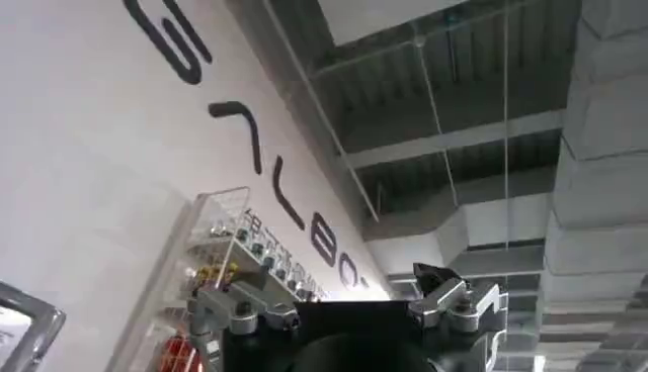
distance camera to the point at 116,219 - 42.4 cm
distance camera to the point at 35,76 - 36.3 cm
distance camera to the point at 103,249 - 40.4 cm
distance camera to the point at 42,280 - 34.0 cm
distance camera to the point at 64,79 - 39.1 cm
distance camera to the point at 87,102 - 41.3 cm
